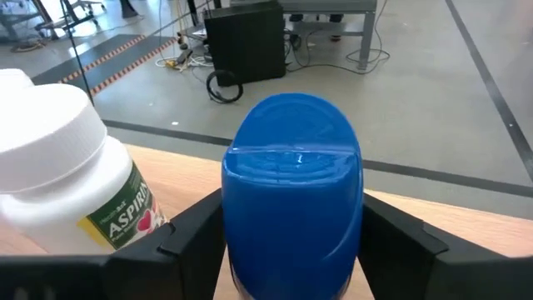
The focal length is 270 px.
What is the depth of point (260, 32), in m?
2.163
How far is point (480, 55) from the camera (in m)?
2.426
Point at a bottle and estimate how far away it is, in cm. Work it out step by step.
Pixel: (293, 167)
Edge pixels: (222, 197), (361, 197)
Size in the image = 361 − 222 = 139 px
Physical size ≈ 4.1 cm
Distance = focal length × physical size / size in the image = 270 × 4.1 / 139 = 8.0 cm
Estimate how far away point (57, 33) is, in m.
3.804
